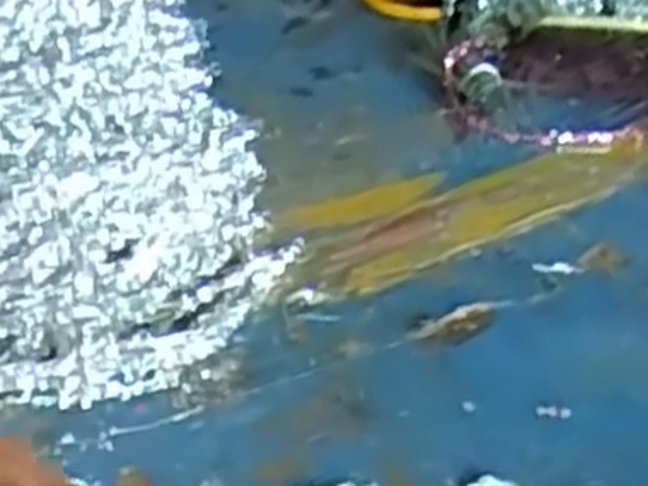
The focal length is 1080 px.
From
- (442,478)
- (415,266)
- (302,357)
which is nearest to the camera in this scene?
(442,478)

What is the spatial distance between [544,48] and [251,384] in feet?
1.080

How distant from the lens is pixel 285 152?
2.186 feet

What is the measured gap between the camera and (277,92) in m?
0.719

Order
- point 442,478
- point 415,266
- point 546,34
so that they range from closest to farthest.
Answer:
point 442,478 → point 415,266 → point 546,34

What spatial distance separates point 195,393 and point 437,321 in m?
0.128

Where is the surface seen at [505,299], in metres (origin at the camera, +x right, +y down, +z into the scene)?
(0.091, 0.028, 0.560)

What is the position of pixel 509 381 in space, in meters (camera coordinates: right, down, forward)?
(0.084, 0.064, 0.513)

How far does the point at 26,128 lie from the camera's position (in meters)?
0.478

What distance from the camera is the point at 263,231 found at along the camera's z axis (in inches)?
23.55

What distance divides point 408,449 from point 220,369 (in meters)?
0.098

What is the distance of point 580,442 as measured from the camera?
480 mm

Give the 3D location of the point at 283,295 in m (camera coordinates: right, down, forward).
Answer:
(-0.021, 0.027, 0.557)

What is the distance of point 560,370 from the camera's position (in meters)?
0.520

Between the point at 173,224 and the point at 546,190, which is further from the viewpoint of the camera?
the point at 546,190

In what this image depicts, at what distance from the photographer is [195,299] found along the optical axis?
0.531 m

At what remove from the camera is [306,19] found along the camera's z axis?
2.680 feet

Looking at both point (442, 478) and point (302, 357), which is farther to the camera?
point (302, 357)

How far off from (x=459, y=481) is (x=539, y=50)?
0.348 meters

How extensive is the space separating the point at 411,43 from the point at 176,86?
28.1 cm

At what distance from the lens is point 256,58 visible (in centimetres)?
75.1

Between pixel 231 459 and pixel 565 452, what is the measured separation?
0.142m

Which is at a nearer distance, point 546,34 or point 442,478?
point 442,478
